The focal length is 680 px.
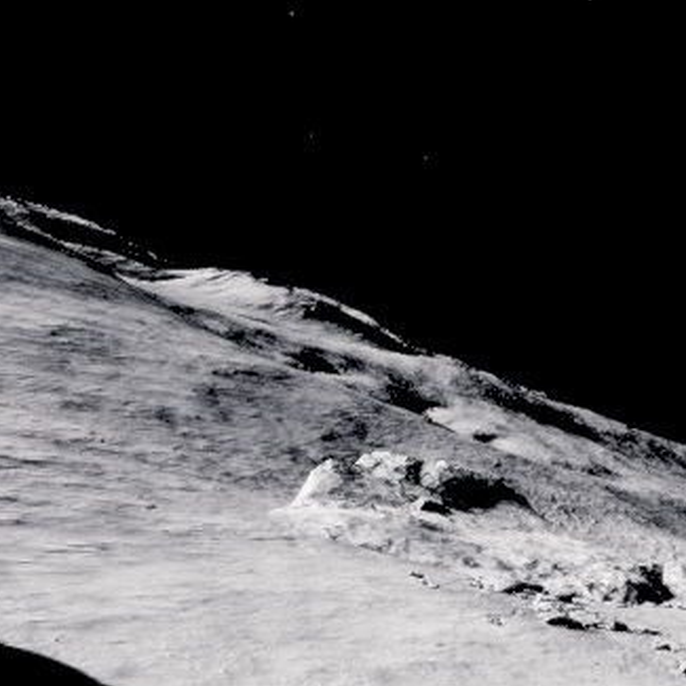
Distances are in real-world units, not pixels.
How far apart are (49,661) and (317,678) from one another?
12.6 ft

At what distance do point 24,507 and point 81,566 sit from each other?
308 inches

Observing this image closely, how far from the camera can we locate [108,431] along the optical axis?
5061 centimetres

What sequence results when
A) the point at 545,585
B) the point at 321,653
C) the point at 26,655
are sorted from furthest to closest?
the point at 545,585, the point at 321,653, the point at 26,655

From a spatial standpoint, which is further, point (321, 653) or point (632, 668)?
point (632, 668)

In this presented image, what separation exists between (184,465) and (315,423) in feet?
114

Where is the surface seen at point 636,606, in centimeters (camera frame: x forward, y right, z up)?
(2674, 1287, -1165)

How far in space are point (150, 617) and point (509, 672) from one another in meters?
6.95

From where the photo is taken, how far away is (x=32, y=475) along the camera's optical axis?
3009 centimetres

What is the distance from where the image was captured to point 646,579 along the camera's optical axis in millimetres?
29963

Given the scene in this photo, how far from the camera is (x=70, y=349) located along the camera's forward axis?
261 ft

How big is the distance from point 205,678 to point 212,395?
226 ft

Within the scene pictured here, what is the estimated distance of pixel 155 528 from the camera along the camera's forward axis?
78.9 ft

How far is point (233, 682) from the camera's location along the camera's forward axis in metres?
9.77

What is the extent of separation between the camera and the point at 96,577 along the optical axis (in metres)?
15.6

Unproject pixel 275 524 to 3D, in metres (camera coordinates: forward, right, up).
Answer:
(32.85, -3.13, -9.03)

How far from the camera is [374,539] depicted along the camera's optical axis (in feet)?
107

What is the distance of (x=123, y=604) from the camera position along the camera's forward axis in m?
13.5

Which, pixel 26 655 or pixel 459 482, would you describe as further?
pixel 459 482

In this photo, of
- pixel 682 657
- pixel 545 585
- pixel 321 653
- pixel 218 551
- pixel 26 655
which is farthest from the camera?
pixel 545 585

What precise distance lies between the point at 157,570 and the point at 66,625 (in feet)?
18.6

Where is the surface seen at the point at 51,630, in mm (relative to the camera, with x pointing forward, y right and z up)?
(11356, -4651, -4764)

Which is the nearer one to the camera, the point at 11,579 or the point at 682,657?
the point at 11,579
